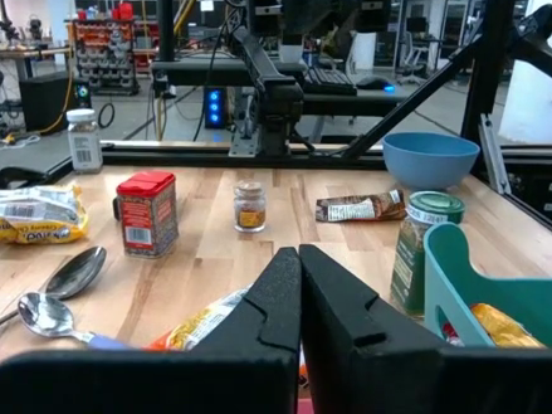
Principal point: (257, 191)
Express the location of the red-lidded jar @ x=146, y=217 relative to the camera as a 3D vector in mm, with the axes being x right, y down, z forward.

(-120, 27, 440)

